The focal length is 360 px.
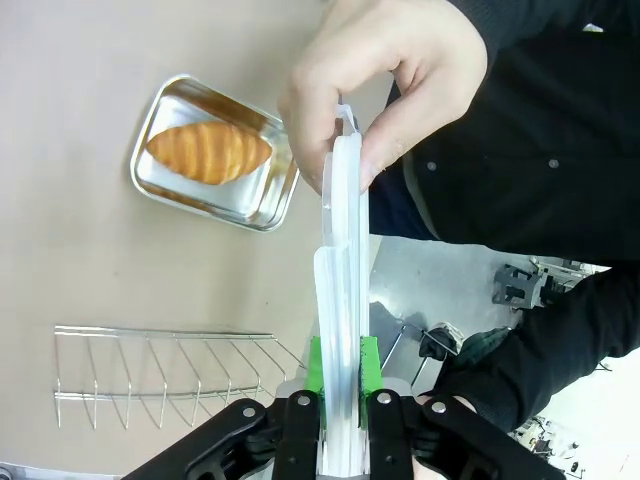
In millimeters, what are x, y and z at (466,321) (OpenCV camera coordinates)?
(1228, 593, 2827)

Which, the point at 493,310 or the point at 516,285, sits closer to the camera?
the point at 516,285

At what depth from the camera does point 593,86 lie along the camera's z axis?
30.2cm

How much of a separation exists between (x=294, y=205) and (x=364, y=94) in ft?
0.70

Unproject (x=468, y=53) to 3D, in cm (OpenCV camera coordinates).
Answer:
(7.6, -10.0, 15.4)

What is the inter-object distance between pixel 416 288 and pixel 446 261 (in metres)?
0.36

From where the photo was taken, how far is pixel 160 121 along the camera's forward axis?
1.155 ft

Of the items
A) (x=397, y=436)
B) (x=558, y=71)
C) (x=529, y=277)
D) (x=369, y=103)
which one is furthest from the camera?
(x=529, y=277)

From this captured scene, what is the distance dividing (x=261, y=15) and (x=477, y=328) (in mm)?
3173

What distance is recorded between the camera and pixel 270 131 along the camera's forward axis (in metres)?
0.44

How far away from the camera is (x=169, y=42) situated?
1.100 ft

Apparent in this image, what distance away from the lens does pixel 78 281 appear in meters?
0.33

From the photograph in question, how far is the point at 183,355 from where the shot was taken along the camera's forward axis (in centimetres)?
42.6

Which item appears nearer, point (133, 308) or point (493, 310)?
point (133, 308)

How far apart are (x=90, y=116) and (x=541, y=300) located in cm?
374.4

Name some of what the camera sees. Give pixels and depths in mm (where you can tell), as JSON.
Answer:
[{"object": "golden roll", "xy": [207, 152], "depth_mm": 359}, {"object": "translucent lid", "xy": [340, 279]}, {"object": "wire rack", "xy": [169, 374]}]

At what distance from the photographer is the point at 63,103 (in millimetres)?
282

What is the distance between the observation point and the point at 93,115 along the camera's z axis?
306 millimetres
